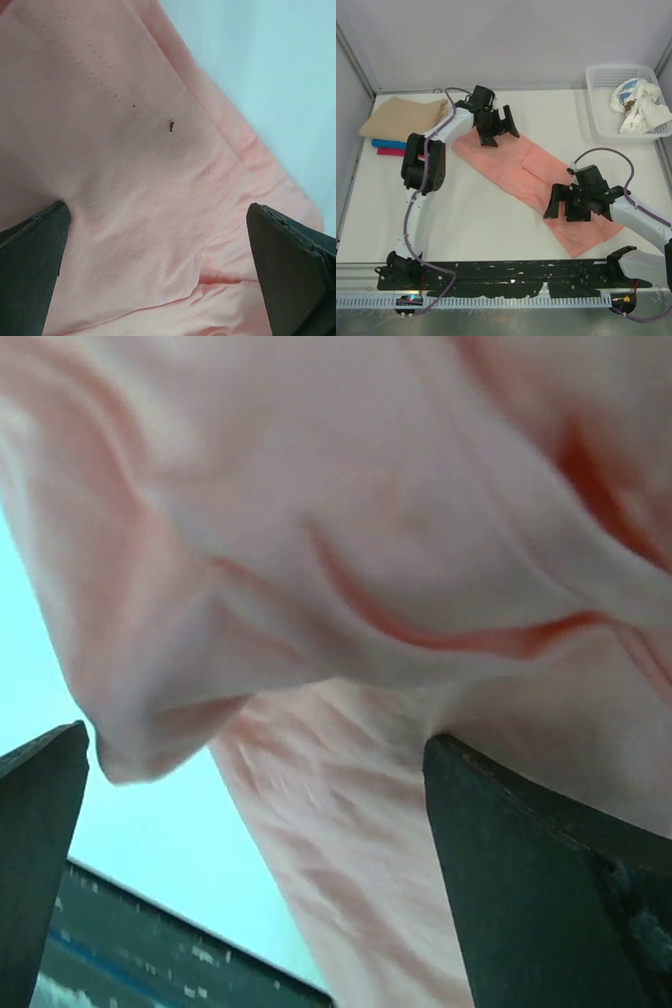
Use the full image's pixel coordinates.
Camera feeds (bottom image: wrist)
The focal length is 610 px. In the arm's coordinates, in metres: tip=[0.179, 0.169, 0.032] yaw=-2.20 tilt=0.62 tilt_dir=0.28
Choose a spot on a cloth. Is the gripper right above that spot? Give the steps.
Cloth: at (452, 519)
Spot straight below the gripper: (279, 714)
Offset right in the image ~ 0.038 m
Offset up in the image ~ 0.058 m
Image right, in the arm's axes = (cos(yaw), sin(yaw)) = (cos(-2.20), sin(-2.20)) = (-0.589, -0.808)
Image up, in the arm's axes = (-sin(yaw), cos(yaw)) = (0.808, -0.589)
Move = offset right * image right + offset up * image up = 0.038 * (-0.589, -0.808) + 0.058 * (0.808, -0.589) = (0.024, -0.065) m
Goal = tip + move = (0.179, 0.169) + (0.024, -0.065) = (0.203, 0.104) m
Length of the move = sqrt(0.024**2 + (-0.065)**2) = 0.069 m
Lined up (within 0.02 m)? 0.069 >= 0.02, so no
